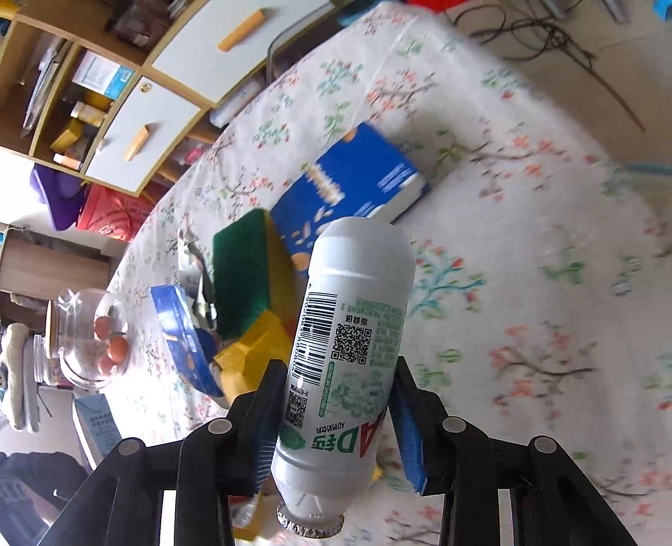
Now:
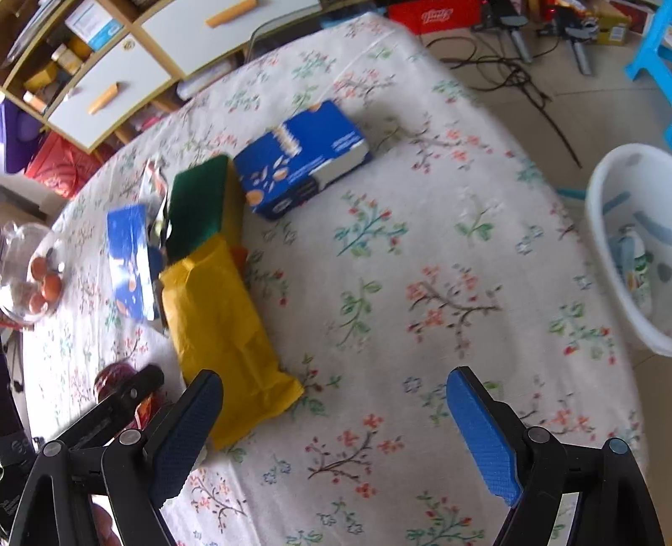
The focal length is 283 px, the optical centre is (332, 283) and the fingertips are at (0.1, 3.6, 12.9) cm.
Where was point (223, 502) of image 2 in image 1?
out of view
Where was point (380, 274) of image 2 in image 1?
[458, 339]
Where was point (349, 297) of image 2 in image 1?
[425, 369]
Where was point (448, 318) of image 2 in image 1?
[537, 387]
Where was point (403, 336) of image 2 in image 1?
[487, 410]
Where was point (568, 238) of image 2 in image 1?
[666, 265]
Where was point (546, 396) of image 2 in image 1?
[636, 460]
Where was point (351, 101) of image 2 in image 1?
[391, 114]
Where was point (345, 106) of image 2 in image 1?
[385, 123]
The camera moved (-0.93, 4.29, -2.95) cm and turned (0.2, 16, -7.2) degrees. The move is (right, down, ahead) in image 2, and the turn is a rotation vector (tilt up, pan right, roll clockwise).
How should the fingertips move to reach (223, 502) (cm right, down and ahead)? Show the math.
Same point in image 1: out of view, so can't triangulate
Depth ≈ 18.1 cm
Right of the camera ≈ -9.7 cm
Down from the camera ≈ 19.5 cm
Offset = (right, down, depth) - fingertips = (-9.7, 19.5, 18.1) - (0.1, 3.6, 12.9) = (-9.8, 15.9, 5.2) cm
Is that point where the fingertips would close? no
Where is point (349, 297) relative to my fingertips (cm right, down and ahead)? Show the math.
Same point in image 1: (425, 369)
Lens distortion: small
Without the rotation = (425, 369) rotated by (-0.2, -16, 7.2) degrees = (332, 372)
Parallax in y = 372 - 297 = 75 px
Pixels from centre = 372 - 283 = 89 px
Depth = (focal length * move down - pixels from centre * move ahead) / parallax = (283 * 4.29 - 89 * (-2.95)) / 75 = (1214.07 - (-262.55)) / 75 = 1476.62 / 75 = 19.7 cm
Right of the camera = (x - centre x) * depth / focal length = (349 - 332) * 19.7 / 283 = 1.2 cm
Down from the camera = (y - centre y) * depth / focal length = (297 - 283) * 19.7 / 283 = 1.0 cm
Offset = (right, down, depth) - fingertips = (1.2, 1.0, 19.7) - (0.1, 3.6, 12.9) = (1.1, -2.6, 6.8) cm
Is that point where the fingertips would close? no
